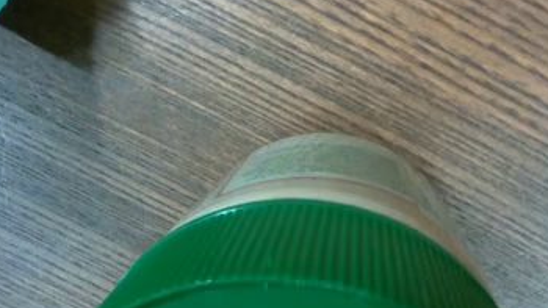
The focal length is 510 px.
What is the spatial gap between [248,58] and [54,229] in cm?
7.6

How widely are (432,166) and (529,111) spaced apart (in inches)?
1.08

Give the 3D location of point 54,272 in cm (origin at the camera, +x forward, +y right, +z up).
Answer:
(15.5, -6.5, -3.5)

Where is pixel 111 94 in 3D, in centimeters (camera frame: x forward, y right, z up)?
(14.0, -4.3, 1.6)

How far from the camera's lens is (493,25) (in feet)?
0.39

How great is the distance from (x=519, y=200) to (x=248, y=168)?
0.232 feet

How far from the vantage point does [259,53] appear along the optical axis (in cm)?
13.1

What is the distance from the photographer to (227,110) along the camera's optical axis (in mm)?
135

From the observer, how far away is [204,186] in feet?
0.46

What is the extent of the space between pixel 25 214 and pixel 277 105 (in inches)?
3.19

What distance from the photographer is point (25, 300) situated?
158 millimetres

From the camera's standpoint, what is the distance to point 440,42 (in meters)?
0.12

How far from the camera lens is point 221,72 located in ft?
0.44

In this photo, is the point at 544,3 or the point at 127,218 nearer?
the point at 544,3

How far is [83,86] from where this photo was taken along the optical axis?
5.53 inches

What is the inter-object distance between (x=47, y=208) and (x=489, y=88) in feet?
0.41

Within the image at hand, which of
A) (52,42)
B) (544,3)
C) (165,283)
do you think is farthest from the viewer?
(52,42)

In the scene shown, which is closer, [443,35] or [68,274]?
[443,35]

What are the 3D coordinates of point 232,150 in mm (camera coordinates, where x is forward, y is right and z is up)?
(137, -11, 1)

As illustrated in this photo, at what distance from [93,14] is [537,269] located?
0.14 m

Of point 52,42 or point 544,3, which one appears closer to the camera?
point 544,3

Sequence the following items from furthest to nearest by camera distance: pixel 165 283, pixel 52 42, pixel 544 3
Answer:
pixel 52 42 → pixel 544 3 → pixel 165 283

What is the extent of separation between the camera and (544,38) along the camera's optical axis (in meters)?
0.12
